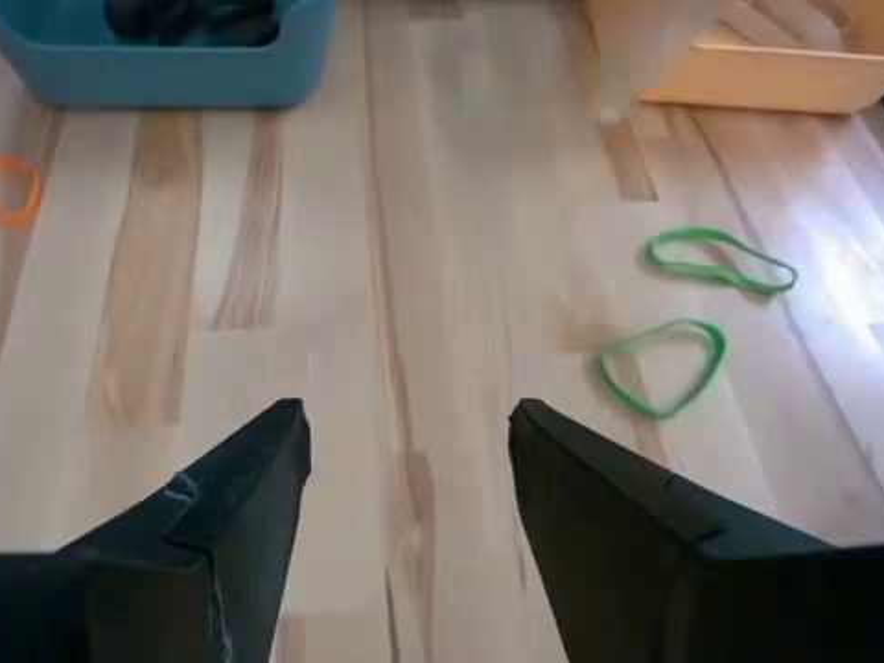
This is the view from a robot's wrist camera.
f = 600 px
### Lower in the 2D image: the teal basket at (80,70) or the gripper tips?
the gripper tips

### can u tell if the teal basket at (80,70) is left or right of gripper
left

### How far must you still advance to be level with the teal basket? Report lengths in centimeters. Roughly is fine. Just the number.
26

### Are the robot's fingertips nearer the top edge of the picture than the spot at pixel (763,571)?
yes

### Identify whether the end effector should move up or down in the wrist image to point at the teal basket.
up

